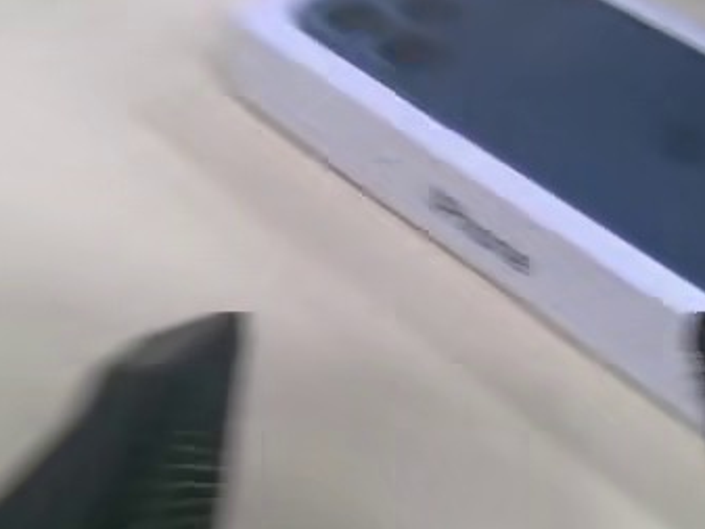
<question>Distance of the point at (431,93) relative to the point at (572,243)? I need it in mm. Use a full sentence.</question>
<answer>The vector from the point at (572,243) to the point at (431,93) has a length of 47 millimetres.</answer>
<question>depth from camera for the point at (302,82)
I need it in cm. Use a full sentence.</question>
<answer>The point at (302,82) sits 18.4 centimetres from the camera.</answer>
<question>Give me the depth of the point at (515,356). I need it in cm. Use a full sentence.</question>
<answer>The depth of the point at (515,356) is 16.1 centimetres.</answer>
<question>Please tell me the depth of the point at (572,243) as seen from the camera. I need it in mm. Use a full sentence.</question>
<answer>From the lens, the point at (572,243) is about 152 millimetres away.</answer>
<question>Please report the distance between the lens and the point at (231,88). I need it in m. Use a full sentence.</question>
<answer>From the viewpoint of this photo, the point at (231,88) is 0.207 metres away.</answer>
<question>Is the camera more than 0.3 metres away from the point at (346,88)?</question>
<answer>no</answer>
